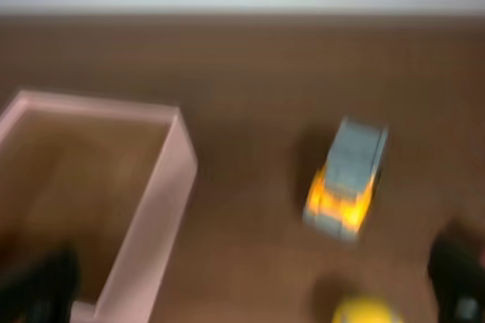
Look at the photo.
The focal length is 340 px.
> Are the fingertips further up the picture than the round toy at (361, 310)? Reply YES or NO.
YES
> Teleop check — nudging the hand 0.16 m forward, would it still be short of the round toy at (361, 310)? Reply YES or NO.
NO
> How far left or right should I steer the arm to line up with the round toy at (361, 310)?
91 mm right
